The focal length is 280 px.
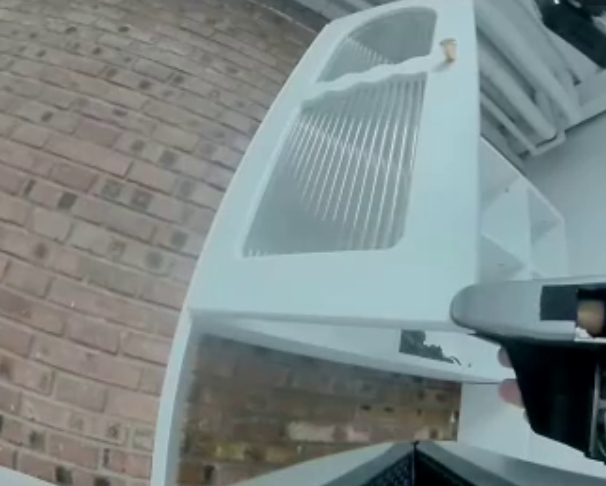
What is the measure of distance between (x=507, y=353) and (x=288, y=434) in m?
0.595

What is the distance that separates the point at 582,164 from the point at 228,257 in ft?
5.611

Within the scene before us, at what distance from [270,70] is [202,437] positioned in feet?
3.335

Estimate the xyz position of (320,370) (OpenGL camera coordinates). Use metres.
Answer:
(0.030, -0.300, -0.647)

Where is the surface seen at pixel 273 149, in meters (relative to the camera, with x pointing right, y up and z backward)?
(-0.044, 0.132, -0.428)

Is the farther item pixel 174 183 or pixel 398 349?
pixel 174 183

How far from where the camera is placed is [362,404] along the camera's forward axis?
2.109ft

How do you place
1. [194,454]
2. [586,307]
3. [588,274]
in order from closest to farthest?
1. [586,307]
2. [194,454]
3. [588,274]

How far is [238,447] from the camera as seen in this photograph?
53.8 centimetres

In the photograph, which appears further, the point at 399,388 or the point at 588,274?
the point at 588,274

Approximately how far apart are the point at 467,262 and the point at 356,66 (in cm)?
56.6

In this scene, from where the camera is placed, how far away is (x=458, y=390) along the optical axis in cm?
73.2

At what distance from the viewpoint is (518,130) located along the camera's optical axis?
1199 mm

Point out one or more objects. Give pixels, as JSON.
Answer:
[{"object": "door", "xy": [360, 161]}]

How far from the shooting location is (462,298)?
0.474 ft

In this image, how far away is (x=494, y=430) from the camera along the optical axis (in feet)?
1.604

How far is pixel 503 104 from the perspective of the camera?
1168 mm

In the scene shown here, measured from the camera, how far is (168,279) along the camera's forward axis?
2.063 ft
